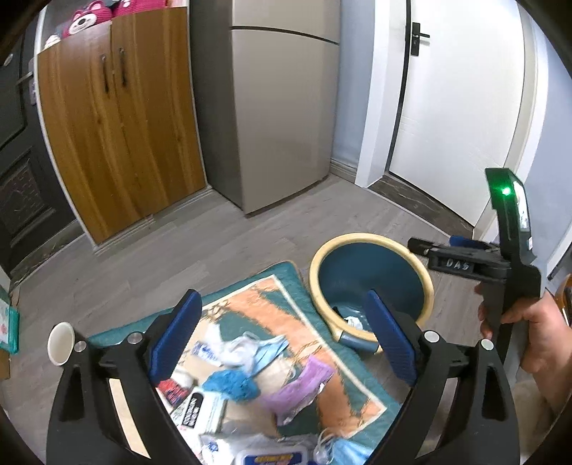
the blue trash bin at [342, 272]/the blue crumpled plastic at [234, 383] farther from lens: the blue trash bin
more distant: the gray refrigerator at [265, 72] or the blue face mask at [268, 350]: the gray refrigerator
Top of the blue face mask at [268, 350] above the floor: 26.9 cm
